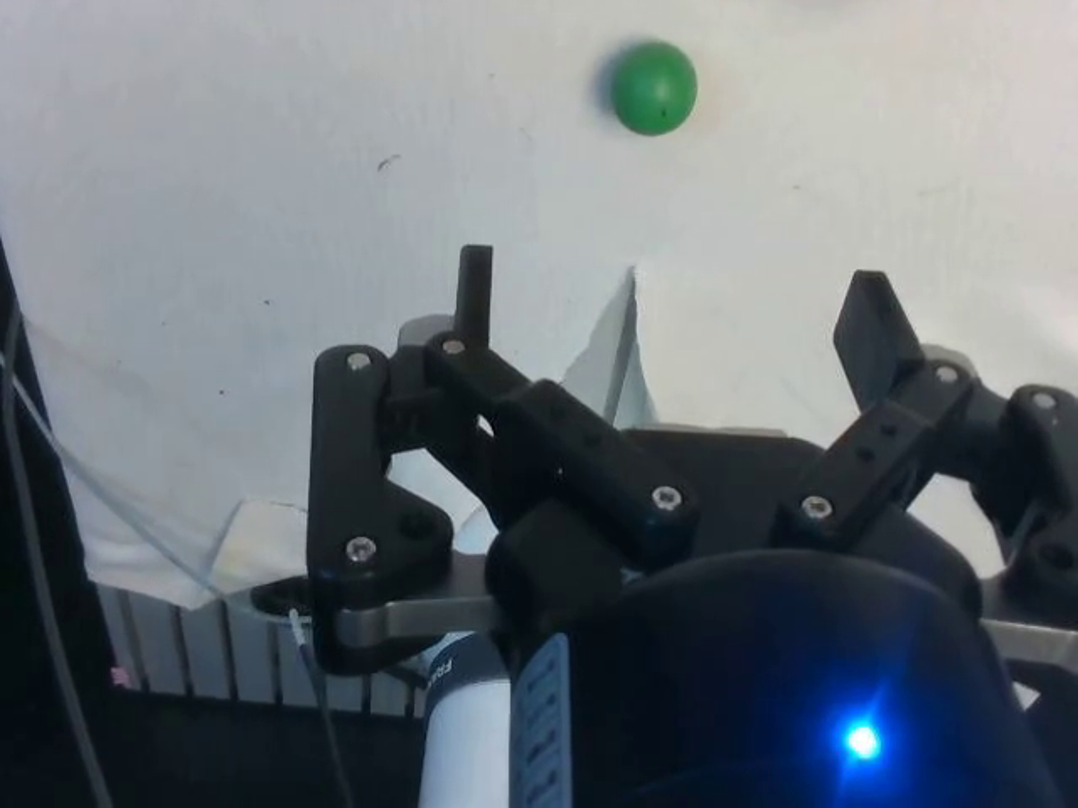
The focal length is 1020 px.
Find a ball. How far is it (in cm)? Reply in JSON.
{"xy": [654, 86], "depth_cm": 48.7}
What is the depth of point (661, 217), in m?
0.58
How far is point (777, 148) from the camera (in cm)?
54.6
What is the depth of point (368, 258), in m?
0.61
